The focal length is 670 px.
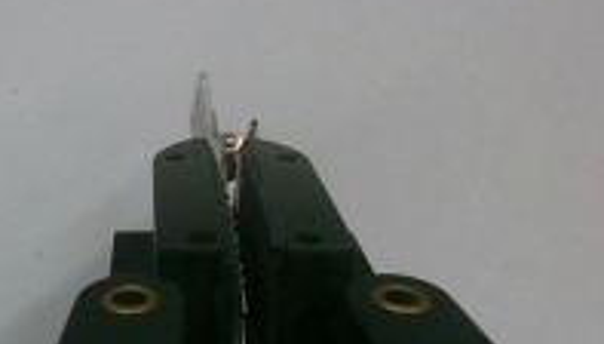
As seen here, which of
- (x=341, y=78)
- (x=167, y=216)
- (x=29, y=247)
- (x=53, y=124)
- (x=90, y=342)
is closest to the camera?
(x=90, y=342)

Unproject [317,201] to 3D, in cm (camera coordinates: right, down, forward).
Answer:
(0.2, 0.4, 9.2)

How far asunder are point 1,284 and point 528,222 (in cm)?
11.6

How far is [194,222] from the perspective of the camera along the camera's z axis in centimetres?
8.5

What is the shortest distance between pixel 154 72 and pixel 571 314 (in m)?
0.11

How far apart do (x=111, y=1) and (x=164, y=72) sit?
31 millimetres

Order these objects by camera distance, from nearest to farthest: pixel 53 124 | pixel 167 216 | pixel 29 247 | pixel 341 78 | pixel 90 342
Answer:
pixel 90 342 < pixel 167 216 < pixel 29 247 < pixel 53 124 < pixel 341 78

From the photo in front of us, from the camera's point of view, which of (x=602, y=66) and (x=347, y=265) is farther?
(x=602, y=66)

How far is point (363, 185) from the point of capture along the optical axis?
0.520 feet

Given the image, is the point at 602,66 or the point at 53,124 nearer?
the point at 53,124

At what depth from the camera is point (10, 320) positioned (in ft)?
0.41

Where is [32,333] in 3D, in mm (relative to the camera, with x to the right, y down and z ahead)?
(-54, 32, 125)

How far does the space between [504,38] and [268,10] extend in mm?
63

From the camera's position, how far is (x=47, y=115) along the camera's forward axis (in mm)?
158

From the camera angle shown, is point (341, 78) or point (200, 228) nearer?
point (200, 228)

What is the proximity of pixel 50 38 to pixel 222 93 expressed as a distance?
0.165 feet

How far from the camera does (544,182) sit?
0.17 m

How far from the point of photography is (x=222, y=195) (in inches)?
3.66

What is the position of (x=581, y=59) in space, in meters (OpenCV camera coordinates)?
(0.071, -0.029, 0.192)

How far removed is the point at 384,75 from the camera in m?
0.18

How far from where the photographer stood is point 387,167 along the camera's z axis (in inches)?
6.40

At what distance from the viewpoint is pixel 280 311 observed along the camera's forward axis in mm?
81

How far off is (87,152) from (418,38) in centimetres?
9.4
